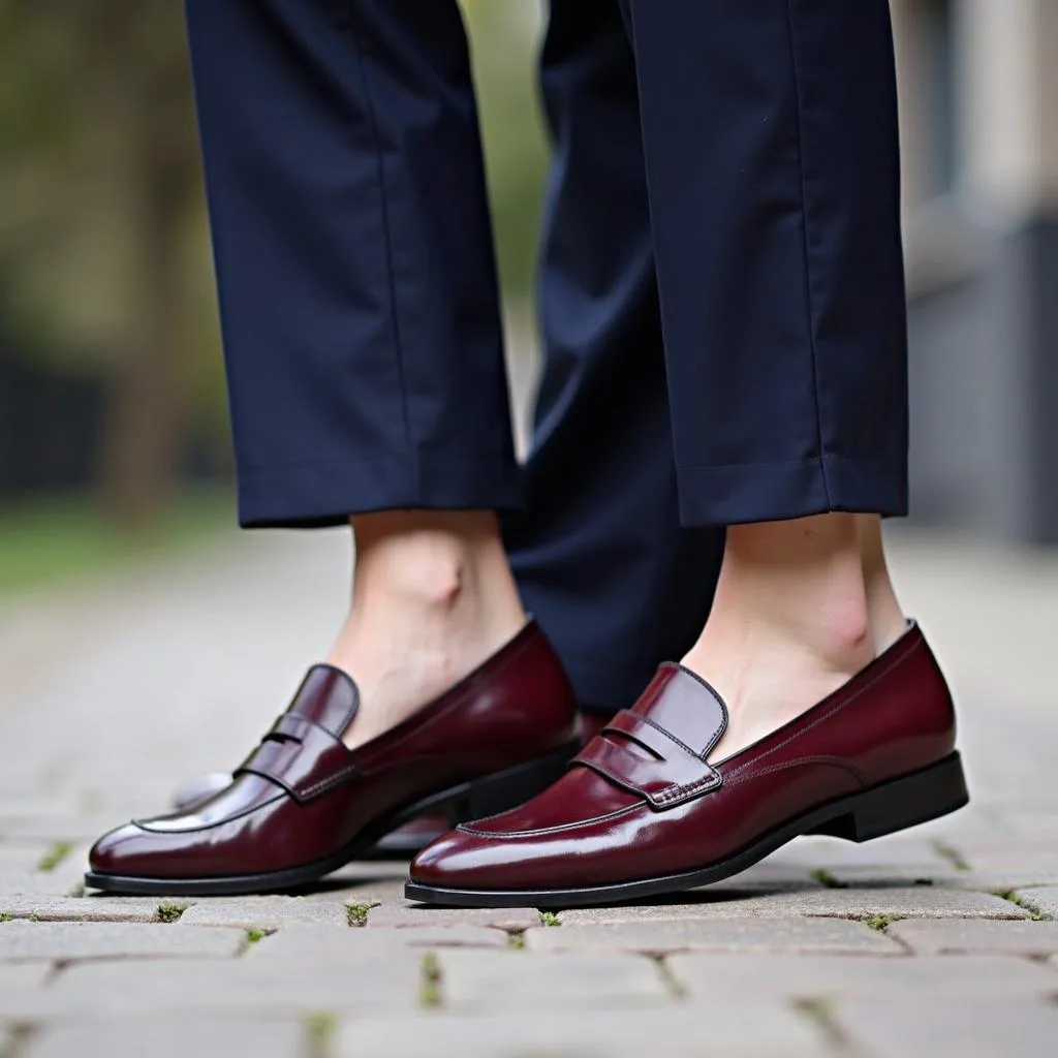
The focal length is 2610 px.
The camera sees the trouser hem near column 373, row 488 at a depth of 1.32 metres.
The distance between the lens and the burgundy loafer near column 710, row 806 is 1.23 metres.
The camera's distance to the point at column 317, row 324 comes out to 1.34 metres.
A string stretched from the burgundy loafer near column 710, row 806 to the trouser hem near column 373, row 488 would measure 0.24 metres.
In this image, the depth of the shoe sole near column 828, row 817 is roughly 1.27 metres.
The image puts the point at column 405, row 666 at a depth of 1.34 metres.
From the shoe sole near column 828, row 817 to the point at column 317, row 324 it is 0.36 metres.
